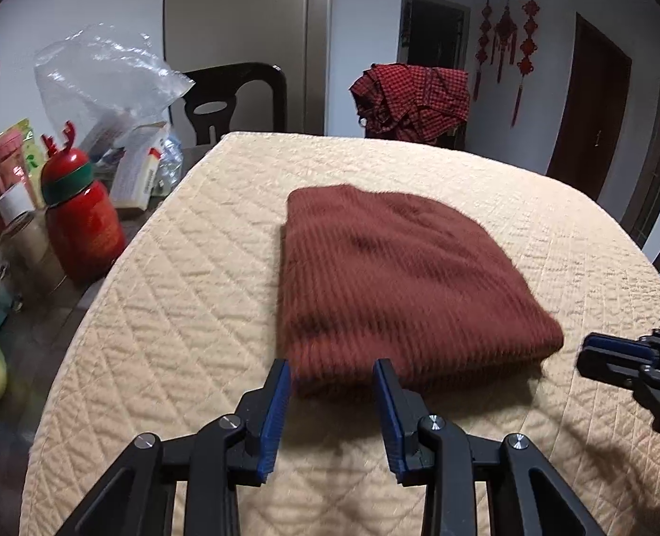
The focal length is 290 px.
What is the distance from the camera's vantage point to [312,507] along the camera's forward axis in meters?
0.10

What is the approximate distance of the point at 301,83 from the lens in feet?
2.93

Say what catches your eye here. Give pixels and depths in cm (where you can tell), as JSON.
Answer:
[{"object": "red bottle", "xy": [81, 216]}, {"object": "rust-brown ribbed knit garment", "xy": [395, 278], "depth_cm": 17.0}, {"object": "clear plastic bag", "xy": [98, 75]}, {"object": "cream quilted table cover", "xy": [183, 297], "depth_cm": 20.6}]

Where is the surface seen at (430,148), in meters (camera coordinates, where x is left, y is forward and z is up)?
(-0.211, 0.553, 0.255)

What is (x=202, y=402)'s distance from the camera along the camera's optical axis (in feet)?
0.47

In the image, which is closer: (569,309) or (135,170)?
(569,309)

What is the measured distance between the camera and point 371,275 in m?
0.17

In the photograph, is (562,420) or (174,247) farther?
(174,247)

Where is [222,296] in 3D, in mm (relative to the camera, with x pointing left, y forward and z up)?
(82, 209, -21)

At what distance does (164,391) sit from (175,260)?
0.13m

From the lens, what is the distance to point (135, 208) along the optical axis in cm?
31.5

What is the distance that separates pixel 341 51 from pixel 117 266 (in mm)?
1846

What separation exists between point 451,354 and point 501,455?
0.07 meters

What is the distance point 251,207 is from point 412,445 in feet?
0.96

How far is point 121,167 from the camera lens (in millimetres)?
312

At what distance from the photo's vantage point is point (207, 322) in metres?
0.19

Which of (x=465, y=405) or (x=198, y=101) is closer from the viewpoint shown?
(x=465, y=405)

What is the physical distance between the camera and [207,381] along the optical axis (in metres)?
0.15
